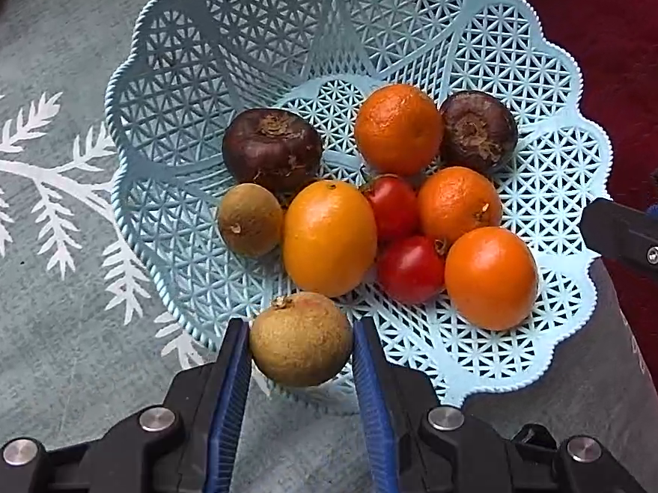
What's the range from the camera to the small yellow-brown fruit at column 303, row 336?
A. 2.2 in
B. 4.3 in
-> B
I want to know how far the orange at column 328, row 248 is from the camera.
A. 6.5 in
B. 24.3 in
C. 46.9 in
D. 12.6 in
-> A
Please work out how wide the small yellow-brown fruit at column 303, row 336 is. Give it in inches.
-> 1.0 in
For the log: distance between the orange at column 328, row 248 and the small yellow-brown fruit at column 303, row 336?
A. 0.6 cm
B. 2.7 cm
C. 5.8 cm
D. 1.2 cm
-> C
